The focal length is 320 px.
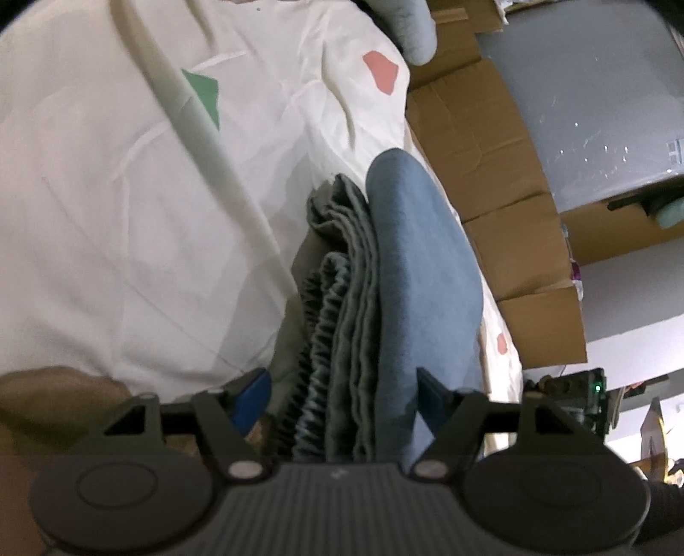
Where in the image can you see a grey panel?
(589, 107)

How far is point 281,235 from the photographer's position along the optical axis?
167 mm

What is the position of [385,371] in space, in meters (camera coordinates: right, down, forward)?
(0.018, 0.026, 0.119)

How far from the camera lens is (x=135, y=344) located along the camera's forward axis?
0.098m

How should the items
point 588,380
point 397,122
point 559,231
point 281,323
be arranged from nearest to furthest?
point 281,323 → point 588,380 → point 397,122 → point 559,231

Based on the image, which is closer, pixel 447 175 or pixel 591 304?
pixel 447 175

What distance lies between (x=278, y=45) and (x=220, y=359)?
234 millimetres

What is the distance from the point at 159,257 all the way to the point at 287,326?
0.073 m

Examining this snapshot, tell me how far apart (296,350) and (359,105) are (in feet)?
0.807

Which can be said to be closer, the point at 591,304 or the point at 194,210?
the point at 194,210

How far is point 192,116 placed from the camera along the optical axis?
11.8 centimetres

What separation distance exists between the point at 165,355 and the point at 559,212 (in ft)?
2.443

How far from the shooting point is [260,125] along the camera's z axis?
0.539 feet

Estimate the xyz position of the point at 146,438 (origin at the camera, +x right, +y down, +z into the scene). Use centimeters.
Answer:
(-4.8, 3.4, 6.3)

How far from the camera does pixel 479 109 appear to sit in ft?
1.526

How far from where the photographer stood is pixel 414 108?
0.517 meters

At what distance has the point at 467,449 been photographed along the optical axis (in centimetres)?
6.6

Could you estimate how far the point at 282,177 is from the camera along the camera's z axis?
0.577 ft
